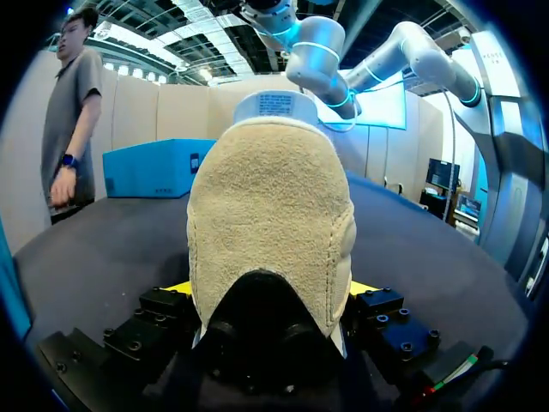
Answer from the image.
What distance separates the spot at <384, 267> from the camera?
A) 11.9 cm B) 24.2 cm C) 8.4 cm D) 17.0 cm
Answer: D
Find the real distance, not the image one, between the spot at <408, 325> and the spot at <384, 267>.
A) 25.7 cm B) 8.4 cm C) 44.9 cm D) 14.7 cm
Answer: D
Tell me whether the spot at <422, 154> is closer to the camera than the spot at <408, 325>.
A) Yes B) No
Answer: B
